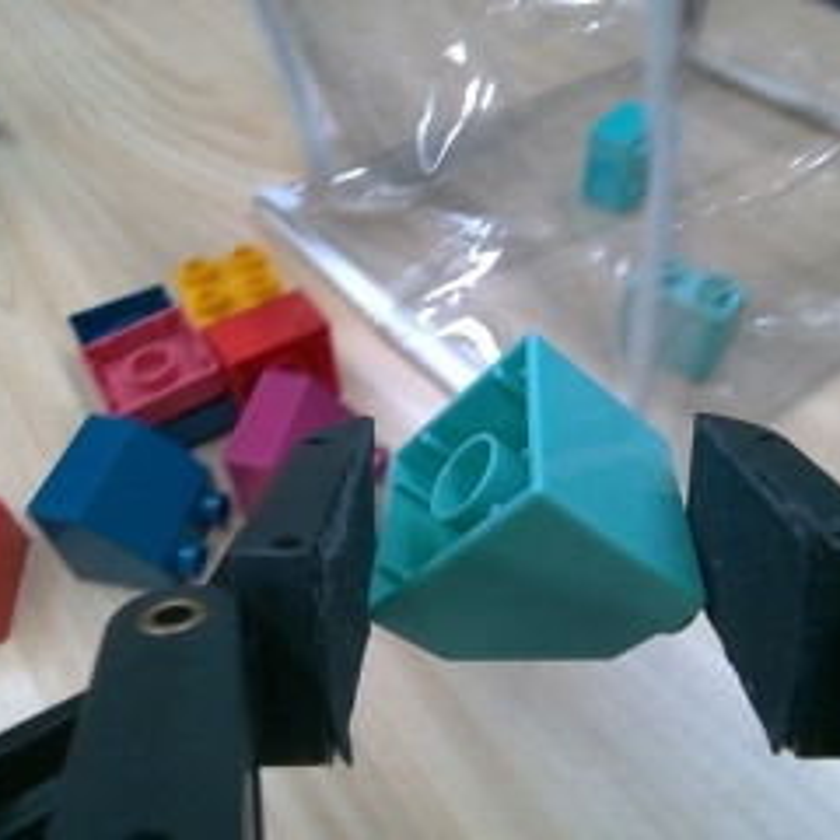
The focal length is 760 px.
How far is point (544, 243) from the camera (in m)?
0.293
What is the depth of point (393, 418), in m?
0.235
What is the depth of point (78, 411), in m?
0.235
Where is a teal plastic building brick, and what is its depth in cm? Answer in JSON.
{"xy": [614, 183], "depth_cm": 30.1}
